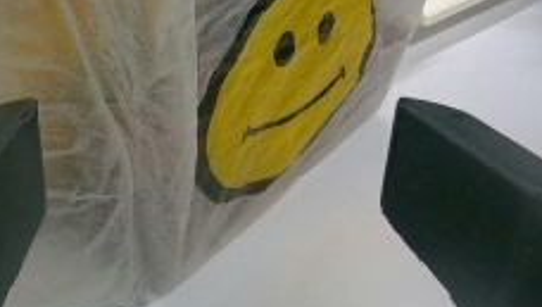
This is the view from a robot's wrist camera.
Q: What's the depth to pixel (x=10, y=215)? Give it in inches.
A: ~3.2 inches
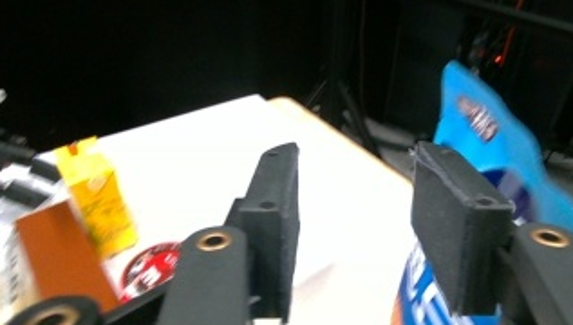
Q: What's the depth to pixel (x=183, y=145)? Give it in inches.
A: ~24.0 inches
